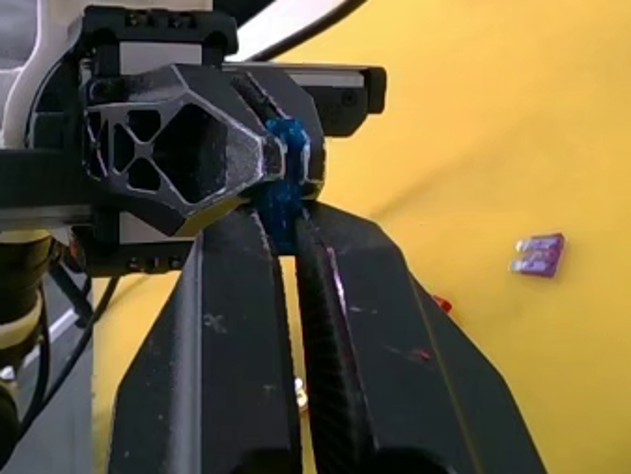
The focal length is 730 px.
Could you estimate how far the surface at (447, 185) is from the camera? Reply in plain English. From the lens, the surface at (447, 185) is about 36.3 cm away.
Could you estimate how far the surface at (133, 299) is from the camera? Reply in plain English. From the lens, the surface at (133, 299) is about 44.1 cm away.
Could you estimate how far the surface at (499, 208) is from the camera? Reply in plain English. From the lens, the surface at (499, 208) is about 33.6 cm away.
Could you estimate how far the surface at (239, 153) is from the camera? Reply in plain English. From the lens, the surface at (239, 153) is about 9.8 cm away.
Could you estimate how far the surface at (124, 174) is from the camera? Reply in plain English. From the lens, the surface at (124, 174) is about 13.5 cm away.
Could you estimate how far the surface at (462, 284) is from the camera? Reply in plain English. From the lens, the surface at (462, 284) is about 31.8 cm away.
